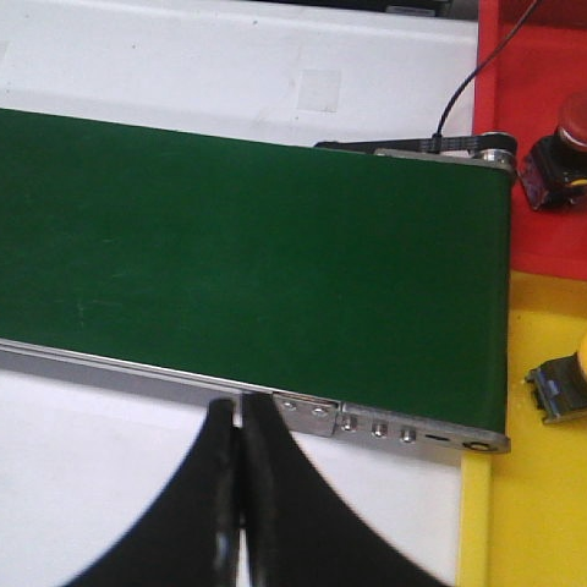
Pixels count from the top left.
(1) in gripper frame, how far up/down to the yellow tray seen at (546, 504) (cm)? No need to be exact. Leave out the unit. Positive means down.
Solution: 16
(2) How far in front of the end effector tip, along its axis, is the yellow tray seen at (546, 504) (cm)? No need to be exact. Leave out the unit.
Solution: 17
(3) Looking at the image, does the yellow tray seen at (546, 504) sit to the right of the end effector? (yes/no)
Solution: Yes.
